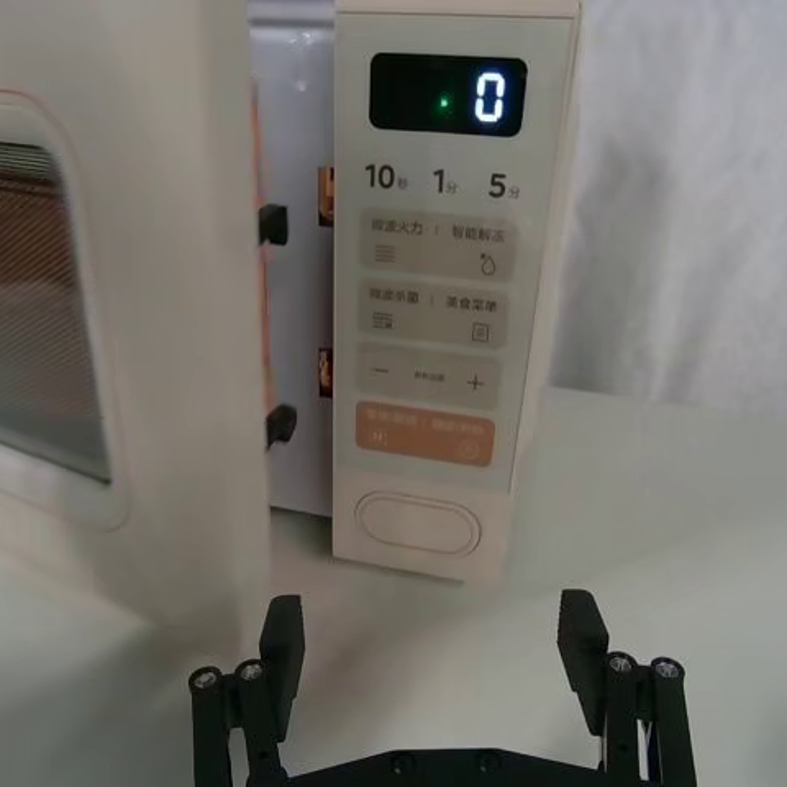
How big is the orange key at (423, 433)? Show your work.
Real size ≈ 5.9 cm
Endpoints: (355, 423), (493, 444)
Apparent size = √((493 − 355)² + (444 − 423)²) = 140 px
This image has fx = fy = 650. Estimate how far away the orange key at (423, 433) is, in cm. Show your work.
Depth = focal length × real size / apparent size = 650 × 5.9 / 140 = 27.4 cm
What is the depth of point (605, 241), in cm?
57.4
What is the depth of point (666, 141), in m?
0.532
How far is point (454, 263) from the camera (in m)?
0.238
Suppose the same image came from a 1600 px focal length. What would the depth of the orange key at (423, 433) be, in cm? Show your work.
Depth = focal length × real size / apparent size = 1600 × 5.9 / 140 = 67.4 cm
